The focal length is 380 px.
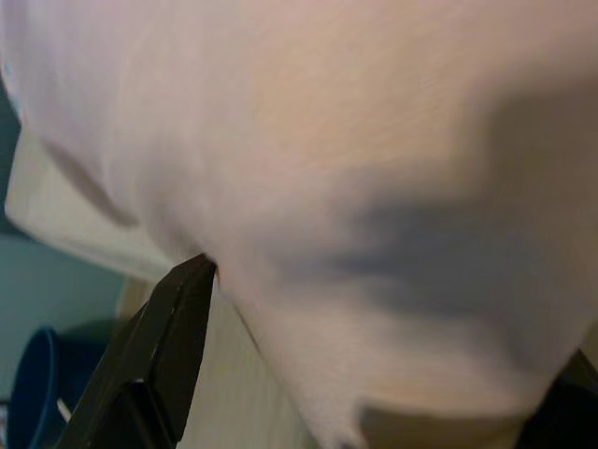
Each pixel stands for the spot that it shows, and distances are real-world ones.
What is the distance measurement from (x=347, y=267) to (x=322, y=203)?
0.056 feet

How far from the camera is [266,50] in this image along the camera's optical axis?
0.205ft

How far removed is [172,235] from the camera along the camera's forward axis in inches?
4.44

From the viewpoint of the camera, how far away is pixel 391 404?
0.069 metres

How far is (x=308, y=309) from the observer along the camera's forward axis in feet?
0.264

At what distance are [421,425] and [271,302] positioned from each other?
0.036m

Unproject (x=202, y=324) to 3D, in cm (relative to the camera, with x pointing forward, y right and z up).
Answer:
(8.1, -2.1, -2.2)

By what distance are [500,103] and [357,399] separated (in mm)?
56

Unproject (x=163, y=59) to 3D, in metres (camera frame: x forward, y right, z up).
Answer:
(0.085, -0.031, 0.036)

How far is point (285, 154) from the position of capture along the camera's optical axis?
0.202 feet

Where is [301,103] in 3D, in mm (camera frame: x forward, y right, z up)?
(61, 0, 19)

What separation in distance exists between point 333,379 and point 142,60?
0.083 metres

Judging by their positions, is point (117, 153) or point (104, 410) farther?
point (117, 153)

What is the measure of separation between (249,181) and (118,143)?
0.172ft

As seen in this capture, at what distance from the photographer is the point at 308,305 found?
0.081m

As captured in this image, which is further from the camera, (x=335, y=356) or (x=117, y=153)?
(x=117, y=153)

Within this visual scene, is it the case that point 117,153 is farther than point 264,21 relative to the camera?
Yes

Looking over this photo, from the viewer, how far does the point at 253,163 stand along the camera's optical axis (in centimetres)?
6.6

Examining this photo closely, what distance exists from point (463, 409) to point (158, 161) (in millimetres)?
83

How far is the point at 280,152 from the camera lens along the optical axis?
0.062 meters

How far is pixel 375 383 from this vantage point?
7.2 centimetres
